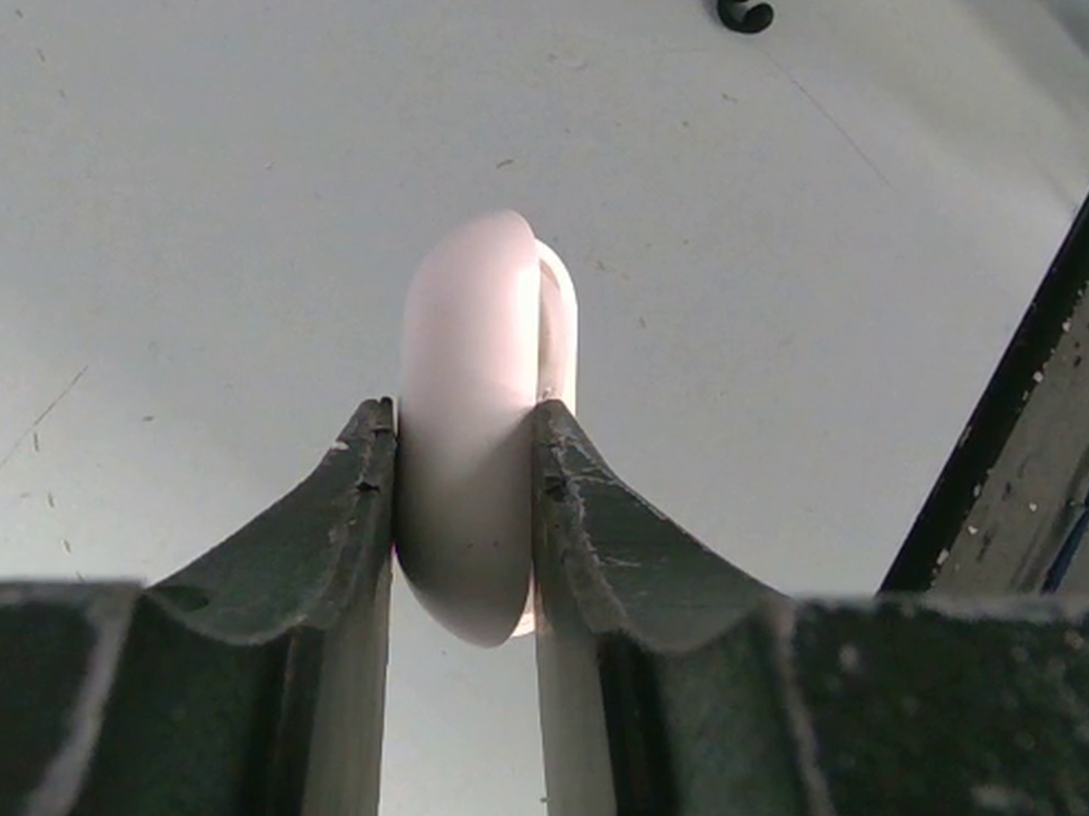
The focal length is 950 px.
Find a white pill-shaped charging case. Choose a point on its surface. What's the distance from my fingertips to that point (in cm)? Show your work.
Where the fingertips would meet: pixel (470, 425), depth ≈ 14.9 cm
White pill-shaped charging case: pixel (490, 308), depth ≈ 13.6 cm
Forward = object depth − fingertip depth = 13.6 − 14.9 = -1.3 cm
Right of the fingertips ≈ 0.3 cm
Down from the fingertips ≈ -1.8 cm
Distance = √(forward² + right² + down²) = √((-1.3)² + 0.3² + (-1.8)²) = 2.2 cm
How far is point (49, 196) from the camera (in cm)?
31.1
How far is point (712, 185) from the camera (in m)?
0.399
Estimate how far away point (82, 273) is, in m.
0.312
